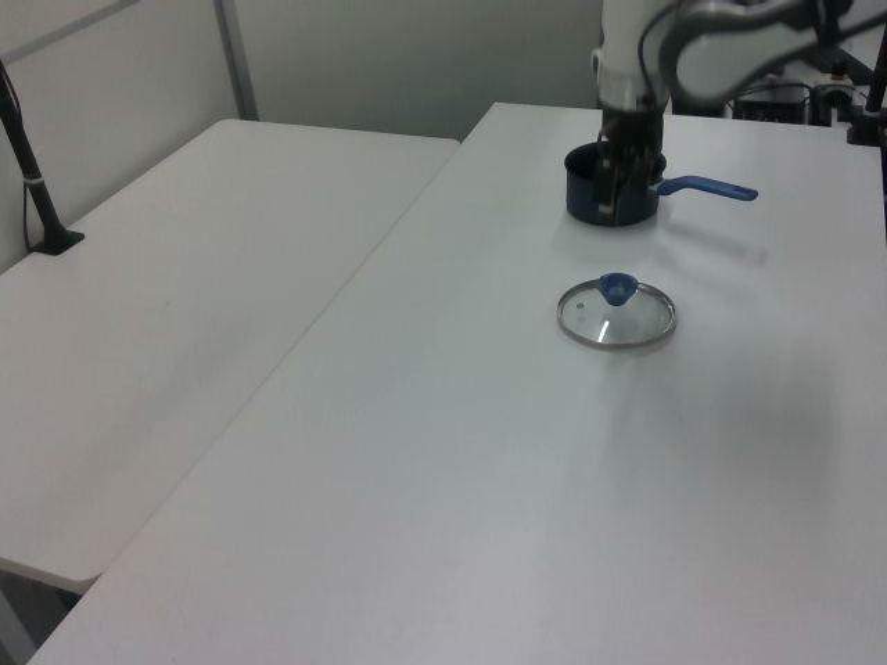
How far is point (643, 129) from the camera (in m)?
1.035
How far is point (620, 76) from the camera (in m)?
0.986
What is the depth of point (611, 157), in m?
1.073
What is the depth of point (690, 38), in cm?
85.2
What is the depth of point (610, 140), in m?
1.060
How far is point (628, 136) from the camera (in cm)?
104.2
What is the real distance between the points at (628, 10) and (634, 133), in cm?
15.7
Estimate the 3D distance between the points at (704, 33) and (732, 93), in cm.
7.2
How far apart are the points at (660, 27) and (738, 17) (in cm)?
11.5
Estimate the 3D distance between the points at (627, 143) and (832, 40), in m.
0.275
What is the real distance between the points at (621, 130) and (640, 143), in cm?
3.0
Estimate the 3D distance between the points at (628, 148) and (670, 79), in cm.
16.9
